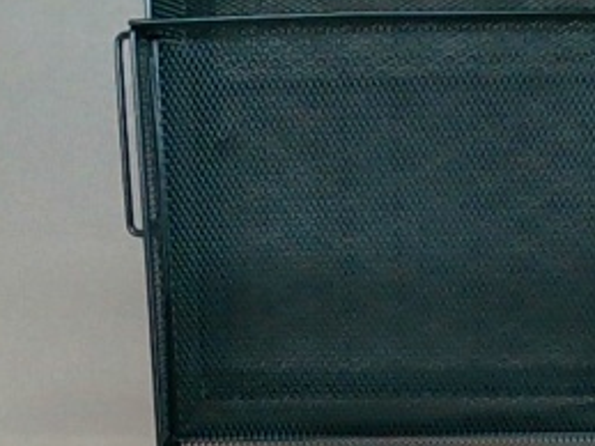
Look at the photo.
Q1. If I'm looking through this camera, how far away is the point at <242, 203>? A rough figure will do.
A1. 21 inches

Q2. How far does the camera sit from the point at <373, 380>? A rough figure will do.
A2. 21 inches

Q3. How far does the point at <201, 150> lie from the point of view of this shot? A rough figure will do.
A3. 21 inches

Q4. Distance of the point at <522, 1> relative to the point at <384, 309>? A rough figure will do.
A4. 8 inches

